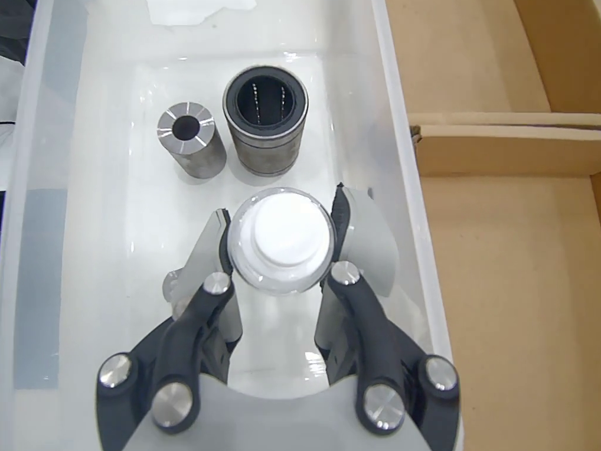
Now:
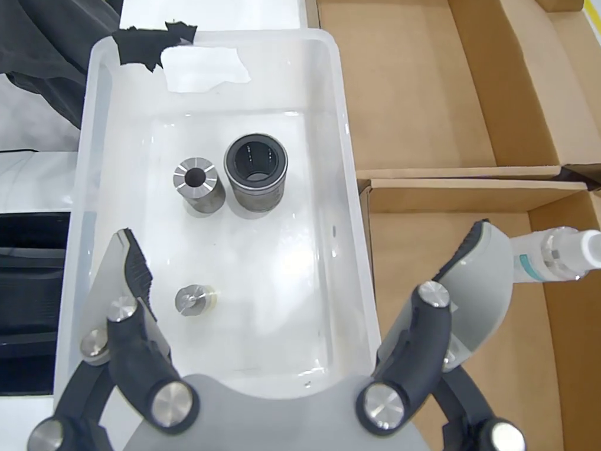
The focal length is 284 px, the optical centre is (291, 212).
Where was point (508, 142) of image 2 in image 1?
[568, 93]
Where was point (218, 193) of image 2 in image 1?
[216, 150]
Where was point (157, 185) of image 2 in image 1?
[141, 146]
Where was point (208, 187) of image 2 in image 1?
[202, 142]
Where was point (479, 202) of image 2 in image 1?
[543, 160]
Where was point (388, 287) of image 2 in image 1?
hidden
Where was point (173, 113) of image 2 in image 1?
[160, 57]
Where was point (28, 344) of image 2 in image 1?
hidden
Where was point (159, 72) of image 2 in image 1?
out of view
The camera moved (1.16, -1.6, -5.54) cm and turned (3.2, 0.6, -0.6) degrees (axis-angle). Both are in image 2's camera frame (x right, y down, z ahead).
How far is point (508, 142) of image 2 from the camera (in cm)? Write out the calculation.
Same point in image 1: (568, 93)
Lens distortion: too large to triangulate
Estimated depth ≈ 29.3 cm
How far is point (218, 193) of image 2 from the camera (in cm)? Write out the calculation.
Same point in image 1: (216, 150)
Lens distortion: small
Corrected for the turn = (216, 150) rotated by (-3.2, -0.6, 0.6) degrees = (214, 165)
Disparity in y = 165 − 193 = -28 px
Pixels from centre = 165 − 212 = -47 px
Depth = (focal length × move down − pixels from centre × move ahead) ÷ disparity = (284 × (-1.6) − (-47) × (-5.54)) ÷ (-28) = (-454.4 − 260.38) ÷ (-28) = -714.78 ÷ (-28) = 25.5 cm
